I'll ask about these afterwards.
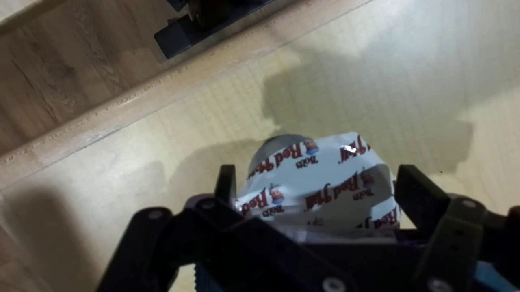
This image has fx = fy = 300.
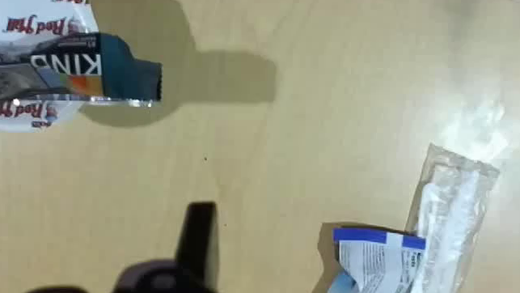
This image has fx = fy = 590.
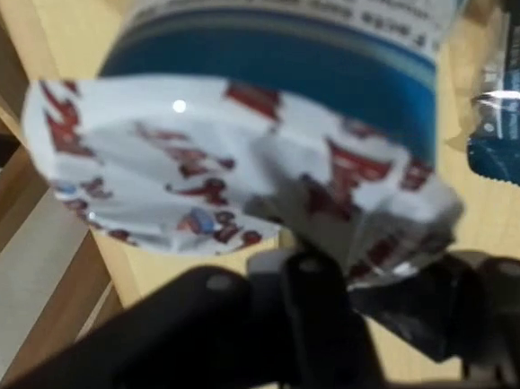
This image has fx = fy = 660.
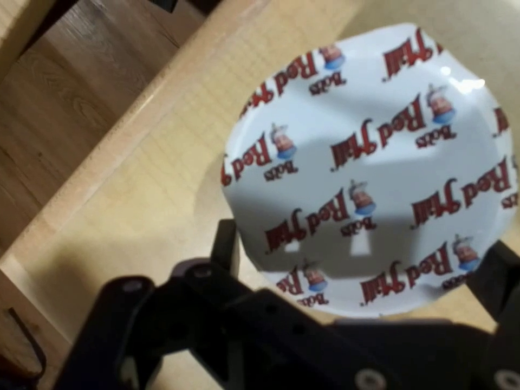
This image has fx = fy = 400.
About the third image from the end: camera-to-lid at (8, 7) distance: 0.341 meters
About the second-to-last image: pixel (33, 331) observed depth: 0.721 meters
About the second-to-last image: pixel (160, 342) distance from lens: 0.102 meters
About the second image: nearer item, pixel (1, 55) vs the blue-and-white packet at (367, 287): Pixel (1, 55)
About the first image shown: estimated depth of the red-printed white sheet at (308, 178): 0.161 meters
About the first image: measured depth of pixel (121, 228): 0.245 meters
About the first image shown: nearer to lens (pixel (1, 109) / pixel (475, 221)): Pixel (475, 221)
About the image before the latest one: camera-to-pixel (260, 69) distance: 0.123 meters
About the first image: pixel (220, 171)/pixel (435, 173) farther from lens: Pixel (435, 173)
